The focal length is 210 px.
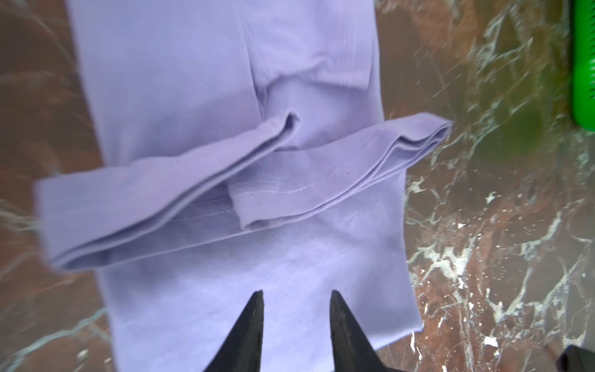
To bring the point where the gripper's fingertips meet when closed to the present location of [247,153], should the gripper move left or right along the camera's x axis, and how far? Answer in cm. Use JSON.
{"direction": "left", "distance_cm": 2.2}

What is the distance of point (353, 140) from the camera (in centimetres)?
13.3

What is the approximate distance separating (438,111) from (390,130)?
0.370ft

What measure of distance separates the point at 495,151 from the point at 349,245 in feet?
0.662

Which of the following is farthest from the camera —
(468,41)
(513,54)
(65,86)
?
(513,54)

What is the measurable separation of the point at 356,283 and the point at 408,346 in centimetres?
10.9

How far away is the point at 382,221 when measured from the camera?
0.539 feet

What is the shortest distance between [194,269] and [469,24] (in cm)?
30.4

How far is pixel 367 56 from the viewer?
14.5 cm

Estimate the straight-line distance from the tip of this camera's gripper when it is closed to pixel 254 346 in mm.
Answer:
24

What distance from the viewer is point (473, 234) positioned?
22.0 cm

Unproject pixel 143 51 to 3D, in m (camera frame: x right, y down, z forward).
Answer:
(-0.081, -0.066, 0.110)

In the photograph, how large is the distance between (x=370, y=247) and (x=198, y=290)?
0.123 metres

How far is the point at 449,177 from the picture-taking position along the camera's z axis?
20.4cm

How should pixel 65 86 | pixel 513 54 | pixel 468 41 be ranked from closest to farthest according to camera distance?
pixel 65 86, pixel 468 41, pixel 513 54

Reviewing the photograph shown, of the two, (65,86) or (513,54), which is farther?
(513,54)

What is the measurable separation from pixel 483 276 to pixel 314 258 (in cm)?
21.6

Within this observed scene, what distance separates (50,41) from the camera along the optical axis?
10.8cm

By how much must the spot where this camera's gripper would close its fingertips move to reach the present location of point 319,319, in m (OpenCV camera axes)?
(0.017, 0.038, 0.053)

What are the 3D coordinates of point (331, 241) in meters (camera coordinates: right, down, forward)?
(0.025, 0.038, 0.150)

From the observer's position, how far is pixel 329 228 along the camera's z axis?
149mm

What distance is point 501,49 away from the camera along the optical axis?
21.5 cm

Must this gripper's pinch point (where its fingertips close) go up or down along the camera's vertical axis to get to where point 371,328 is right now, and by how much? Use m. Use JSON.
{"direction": "down", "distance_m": 0.049}

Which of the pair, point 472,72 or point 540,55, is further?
point 540,55

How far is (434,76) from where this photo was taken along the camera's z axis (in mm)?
190

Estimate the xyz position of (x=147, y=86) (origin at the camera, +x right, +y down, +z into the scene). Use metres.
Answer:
(-0.081, -0.050, 0.113)
